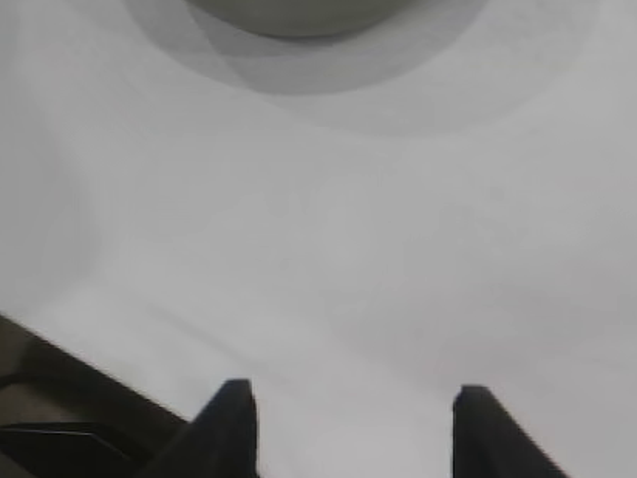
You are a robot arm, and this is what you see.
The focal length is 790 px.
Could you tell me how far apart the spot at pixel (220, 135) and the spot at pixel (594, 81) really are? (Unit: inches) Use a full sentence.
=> The segment joining the spot at pixel (220, 135) and the spot at pixel (594, 81) has a length of 6.0 inches.
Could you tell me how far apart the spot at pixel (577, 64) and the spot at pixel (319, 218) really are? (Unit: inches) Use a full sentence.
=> The segment joining the spot at pixel (577, 64) and the spot at pixel (319, 218) has a length of 5.0 inches.
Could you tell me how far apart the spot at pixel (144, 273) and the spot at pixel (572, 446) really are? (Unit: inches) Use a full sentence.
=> The segment joining the spot at pixel (144, 273) and the spot at pixel (572, 446) has a length of 6.4 inches.
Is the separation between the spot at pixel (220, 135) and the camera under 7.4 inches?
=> No
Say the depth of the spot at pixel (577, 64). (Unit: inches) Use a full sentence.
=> Looking through the camera, the spot at pixel (577, 64) is about 12.7 inches away.
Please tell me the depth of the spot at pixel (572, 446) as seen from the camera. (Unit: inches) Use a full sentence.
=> The estimated depth of the spot at pixel (572, 446) from the camera is 10.3 inches.
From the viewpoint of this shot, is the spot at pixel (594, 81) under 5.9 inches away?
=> No
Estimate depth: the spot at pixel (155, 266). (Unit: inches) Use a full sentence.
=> The z-distance from the camera to the spot at pixel (155, 266) is 11.6 inches.
